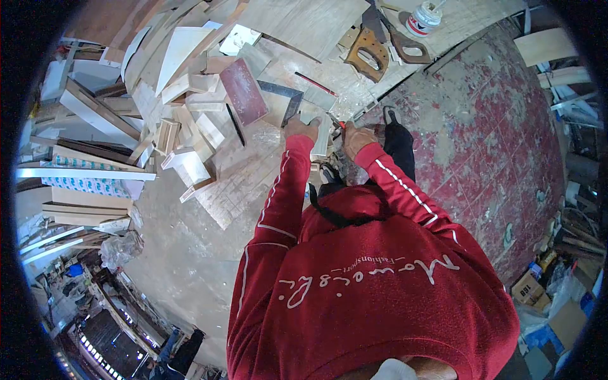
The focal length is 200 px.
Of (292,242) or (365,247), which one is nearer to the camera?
(365,247)

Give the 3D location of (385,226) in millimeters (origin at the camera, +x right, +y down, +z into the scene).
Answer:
(121, 50, 315)

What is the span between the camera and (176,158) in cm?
56.6

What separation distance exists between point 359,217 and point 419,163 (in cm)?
95.8

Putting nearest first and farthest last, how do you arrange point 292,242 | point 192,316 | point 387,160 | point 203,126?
point 292,242 → point 387,160 → point 203,126 → point 192,316

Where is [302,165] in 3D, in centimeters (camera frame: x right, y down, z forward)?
(-2.6, -6.6, 40.6)

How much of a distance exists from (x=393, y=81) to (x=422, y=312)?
1.817 feet

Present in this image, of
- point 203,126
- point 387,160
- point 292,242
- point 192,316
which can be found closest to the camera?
point 292,242

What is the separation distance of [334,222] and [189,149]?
54.5cm

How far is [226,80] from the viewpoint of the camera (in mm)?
449

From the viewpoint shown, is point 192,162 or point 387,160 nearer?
point 387,160

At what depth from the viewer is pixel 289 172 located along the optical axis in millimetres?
390

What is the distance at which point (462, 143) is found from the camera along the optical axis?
1017mm

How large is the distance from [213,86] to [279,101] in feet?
0.810

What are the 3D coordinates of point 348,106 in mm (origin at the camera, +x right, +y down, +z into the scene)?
(94, -250, 493)

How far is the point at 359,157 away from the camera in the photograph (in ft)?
1.341

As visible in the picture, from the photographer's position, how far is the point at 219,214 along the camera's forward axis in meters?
0.629

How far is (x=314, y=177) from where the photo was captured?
126.6 cm

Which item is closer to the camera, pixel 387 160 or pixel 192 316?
pixel 387 160

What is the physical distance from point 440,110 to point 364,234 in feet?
3.821

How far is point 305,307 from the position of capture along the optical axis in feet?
0.658

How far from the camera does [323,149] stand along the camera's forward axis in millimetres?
496

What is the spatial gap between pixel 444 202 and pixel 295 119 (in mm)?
1213
